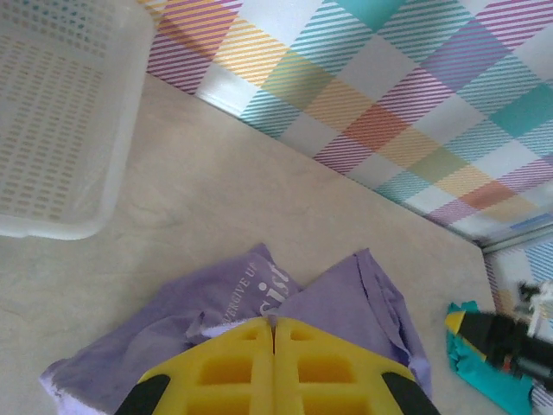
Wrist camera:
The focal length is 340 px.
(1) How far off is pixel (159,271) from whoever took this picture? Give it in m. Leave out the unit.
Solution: 0.425
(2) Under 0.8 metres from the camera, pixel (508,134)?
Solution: yes
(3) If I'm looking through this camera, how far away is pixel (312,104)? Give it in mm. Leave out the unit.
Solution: 581
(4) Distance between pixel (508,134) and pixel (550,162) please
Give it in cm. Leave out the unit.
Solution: 13.4
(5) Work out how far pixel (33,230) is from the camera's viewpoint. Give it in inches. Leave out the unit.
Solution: 10.9
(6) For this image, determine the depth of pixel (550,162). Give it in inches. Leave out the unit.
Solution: 25.6
